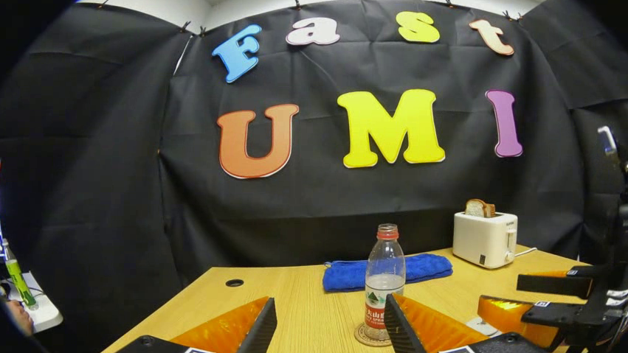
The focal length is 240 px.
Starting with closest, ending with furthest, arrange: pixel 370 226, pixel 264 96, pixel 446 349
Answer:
pixel 446 349 < pixel 370 226 < pixel 264 96

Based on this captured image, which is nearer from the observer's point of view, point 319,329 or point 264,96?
point 319,329

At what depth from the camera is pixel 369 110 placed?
71.2 centimetres

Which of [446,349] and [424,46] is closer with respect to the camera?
[446,349]

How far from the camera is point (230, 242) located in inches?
27.88

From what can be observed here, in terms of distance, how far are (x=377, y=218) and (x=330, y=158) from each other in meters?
0.253

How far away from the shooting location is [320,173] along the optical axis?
2.298ft

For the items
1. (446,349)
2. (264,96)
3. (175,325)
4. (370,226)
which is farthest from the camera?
(264,96)

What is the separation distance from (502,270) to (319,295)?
48.8 cm

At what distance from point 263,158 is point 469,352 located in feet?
2.367

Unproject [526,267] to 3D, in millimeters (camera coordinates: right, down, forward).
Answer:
(571, 260, 384)

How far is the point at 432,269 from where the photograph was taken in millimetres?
475

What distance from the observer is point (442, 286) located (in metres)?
0.420

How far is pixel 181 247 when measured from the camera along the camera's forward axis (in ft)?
2.279

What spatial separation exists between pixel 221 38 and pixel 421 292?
1.307m

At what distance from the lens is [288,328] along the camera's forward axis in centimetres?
33.1

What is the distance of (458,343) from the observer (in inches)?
2.39

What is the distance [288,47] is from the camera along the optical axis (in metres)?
0.787

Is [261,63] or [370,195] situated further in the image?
[261,63]

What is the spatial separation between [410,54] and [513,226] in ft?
2.474

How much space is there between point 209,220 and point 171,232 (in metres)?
0.156

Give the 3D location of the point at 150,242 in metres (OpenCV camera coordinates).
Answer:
(-0.542, 0.222, 0.595)

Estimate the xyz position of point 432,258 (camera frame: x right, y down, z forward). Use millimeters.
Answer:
(311, 242, 525)
